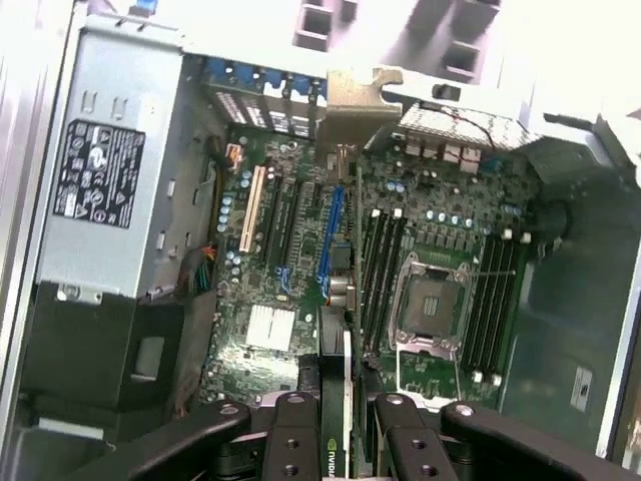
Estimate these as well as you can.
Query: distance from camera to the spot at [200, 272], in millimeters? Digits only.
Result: 366
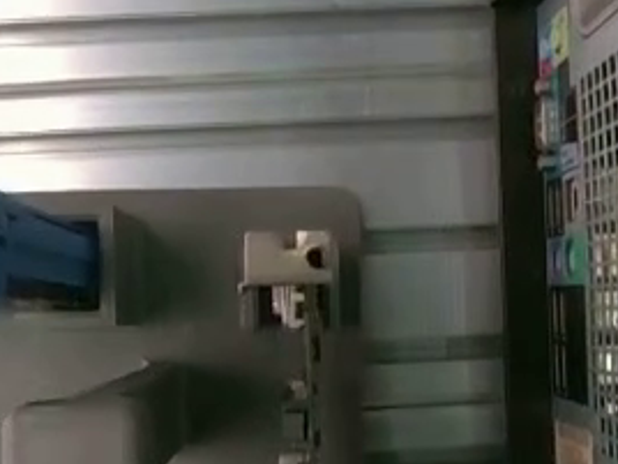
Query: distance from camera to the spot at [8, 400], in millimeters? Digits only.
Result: 313
